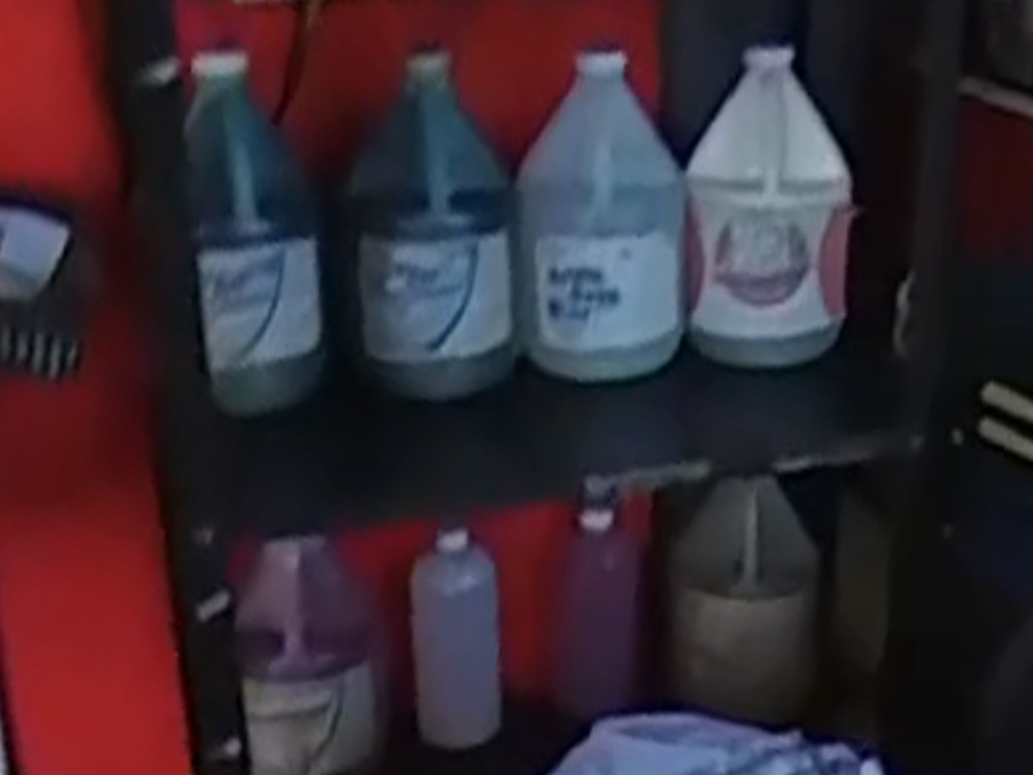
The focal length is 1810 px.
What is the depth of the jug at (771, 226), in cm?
157.2
